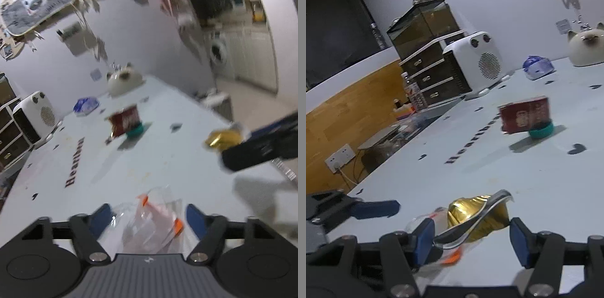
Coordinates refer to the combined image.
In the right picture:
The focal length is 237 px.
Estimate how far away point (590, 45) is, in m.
0.590
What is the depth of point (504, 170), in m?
0.367
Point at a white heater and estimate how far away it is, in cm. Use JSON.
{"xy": [478, 63], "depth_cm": 85.3}
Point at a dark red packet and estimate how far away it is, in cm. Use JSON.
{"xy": [524, 114], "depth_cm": 38.3}
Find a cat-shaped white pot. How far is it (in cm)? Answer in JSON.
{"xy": [592, 46], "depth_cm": 58.8}
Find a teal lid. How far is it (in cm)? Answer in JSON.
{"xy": [541, 130], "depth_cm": 39.3}
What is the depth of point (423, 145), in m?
0.689
